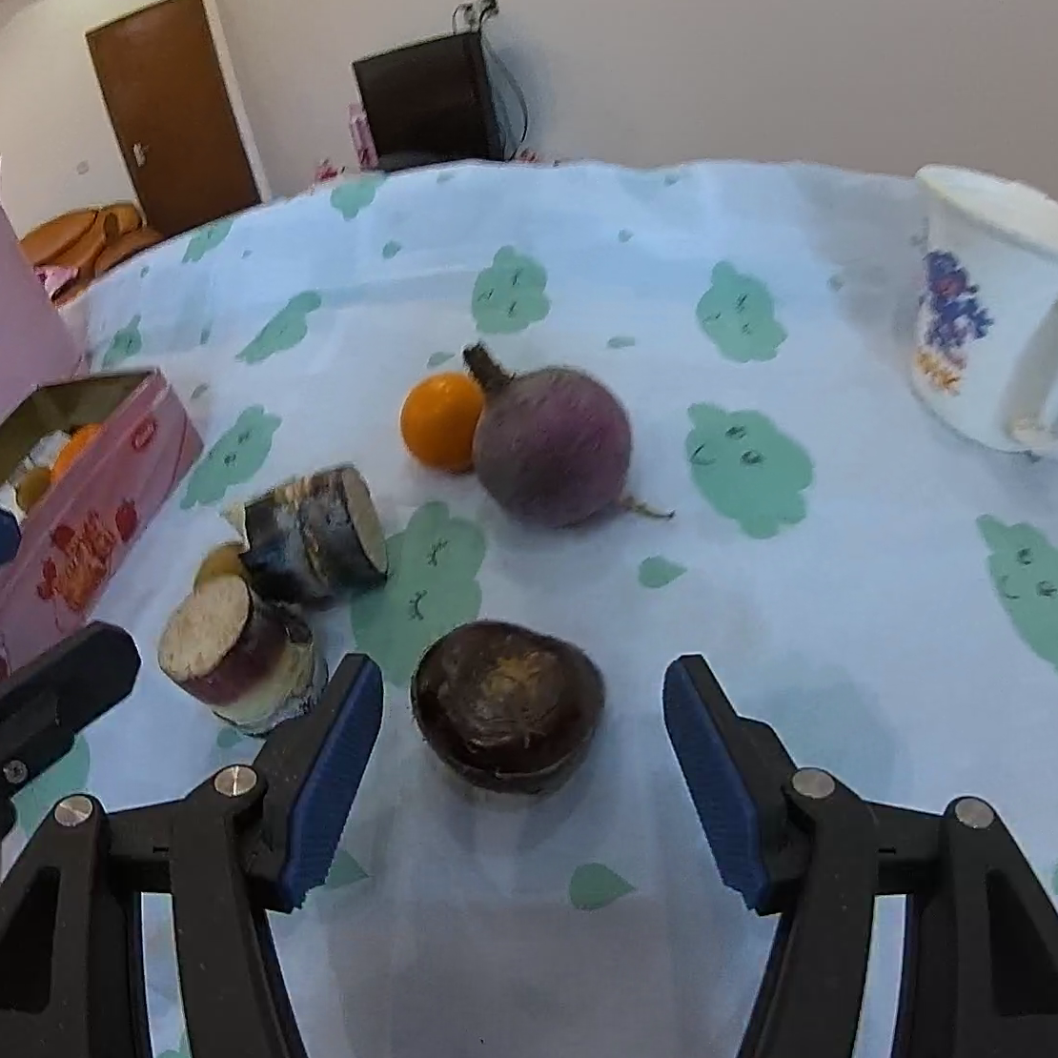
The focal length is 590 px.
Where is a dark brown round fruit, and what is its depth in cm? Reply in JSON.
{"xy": [504, 699], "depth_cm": 12.1}
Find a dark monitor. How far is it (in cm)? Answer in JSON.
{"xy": [425, 92], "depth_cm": 150.3}
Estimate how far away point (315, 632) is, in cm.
17.3
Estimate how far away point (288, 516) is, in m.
0.160
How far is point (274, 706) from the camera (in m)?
0.141
